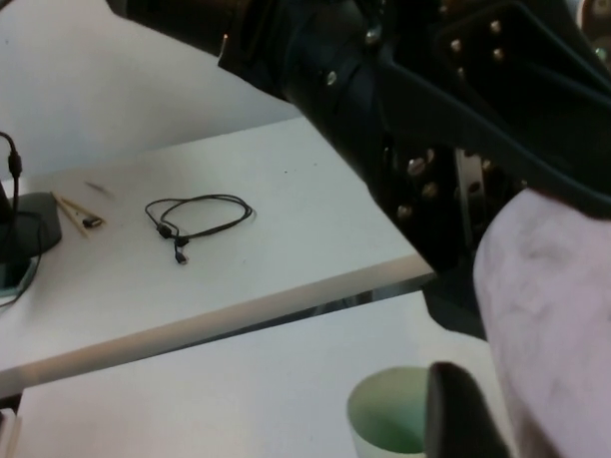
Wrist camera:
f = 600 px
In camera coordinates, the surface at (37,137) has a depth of 1.157 meters.
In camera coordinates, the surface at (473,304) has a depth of 0.202 meters.
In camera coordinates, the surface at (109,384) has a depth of 0.575 meters.
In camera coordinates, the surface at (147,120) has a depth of 1.204 meters.
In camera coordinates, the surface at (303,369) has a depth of 0.559 meters.
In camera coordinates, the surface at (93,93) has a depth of 1.149 meters.
